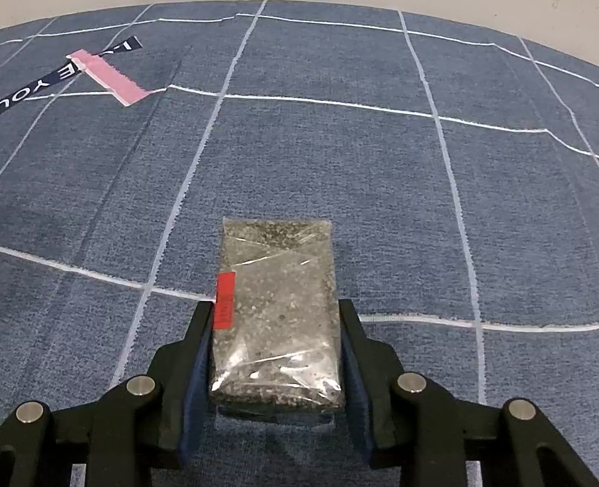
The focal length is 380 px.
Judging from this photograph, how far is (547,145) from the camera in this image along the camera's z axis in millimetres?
196

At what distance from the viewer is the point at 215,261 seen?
14.3 centimetres

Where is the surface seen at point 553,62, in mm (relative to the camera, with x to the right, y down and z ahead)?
(246, -164, 271)

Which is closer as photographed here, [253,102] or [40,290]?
[40,290]

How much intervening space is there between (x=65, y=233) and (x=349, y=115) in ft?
0.514

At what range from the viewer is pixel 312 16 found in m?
0.281

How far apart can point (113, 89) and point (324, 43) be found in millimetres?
153

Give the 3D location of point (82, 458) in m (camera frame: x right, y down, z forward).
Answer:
(-0.046, 0.048, 0.063)

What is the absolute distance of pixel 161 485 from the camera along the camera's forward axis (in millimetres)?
95

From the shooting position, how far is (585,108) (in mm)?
229

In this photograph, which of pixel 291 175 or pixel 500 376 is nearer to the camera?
pixel 500 376

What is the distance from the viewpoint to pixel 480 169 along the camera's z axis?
17.9cm

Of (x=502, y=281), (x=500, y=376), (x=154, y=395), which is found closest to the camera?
(x=154, y=395)

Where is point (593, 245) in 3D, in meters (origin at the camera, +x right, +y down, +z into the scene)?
(0.152, 0.004, 0.153)

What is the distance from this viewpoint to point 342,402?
0.092 meters

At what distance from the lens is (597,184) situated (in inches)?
7.03

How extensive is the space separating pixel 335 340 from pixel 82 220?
12.5 centimetres

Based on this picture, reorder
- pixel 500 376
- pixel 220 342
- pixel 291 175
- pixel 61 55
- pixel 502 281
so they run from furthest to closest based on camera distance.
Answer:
pixel 61 55, pixel 291 175, pixel 502 281, pixel 500 376, pixel 220 342

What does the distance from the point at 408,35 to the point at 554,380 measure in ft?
0.877

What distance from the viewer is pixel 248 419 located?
109mm

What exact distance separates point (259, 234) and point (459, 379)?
85mm

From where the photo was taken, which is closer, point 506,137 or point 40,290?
point 40,290

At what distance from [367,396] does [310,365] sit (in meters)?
0.021
